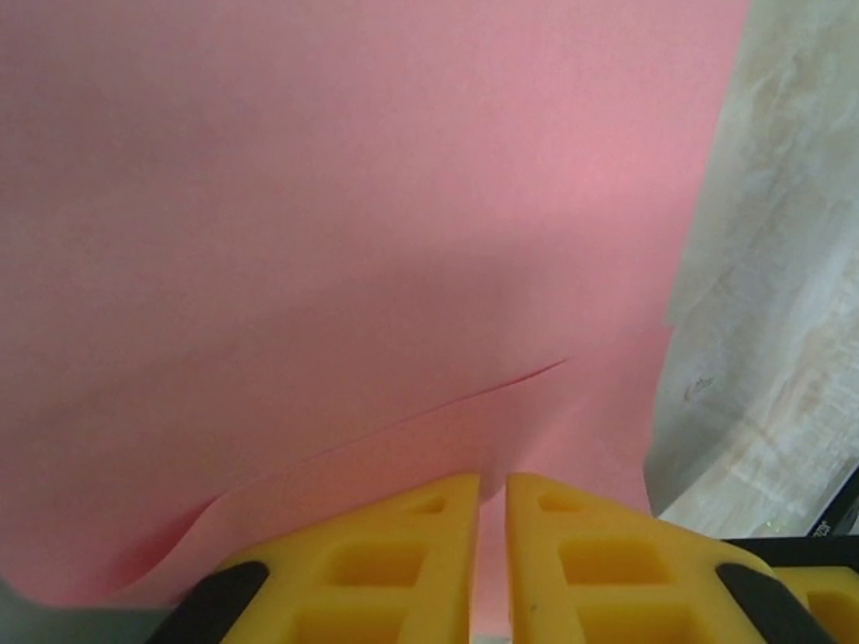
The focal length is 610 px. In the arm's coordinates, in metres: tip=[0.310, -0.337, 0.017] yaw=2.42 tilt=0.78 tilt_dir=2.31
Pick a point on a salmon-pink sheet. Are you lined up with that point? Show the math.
Salmon-pink sheet: at (352, 164)
Going straight down, the gripper lands at: (488, 498)
Offset right in the image ≈ -0.015 m
Offset up in the image ≈ 0.057 m
Image right, in the arm's axes = (cos(yaw), sin(yaw)) = (cos(2.42), sin(2.42)) = (-0.751, 0.661)
Image up, in the arm's axes = (-sin(yaw), cos(yaw)) = (-0.661, -0.751)
Move = offset right · image right + offset up · image up = -0.015 · (-0.751, 0.661) + 0.057 · (-0.661, -0.751) = (-0.026, -0.053) m
Target = tip + move = (0.310, -0.337) + (-0.026, -0.053) = (0.284, -0.390) m
Distance to move = √((-0.026)² + (-0.053)²) = 0.059 m
Lined up (within 0.02 m)? 0.059 ≥ 0.02, so no
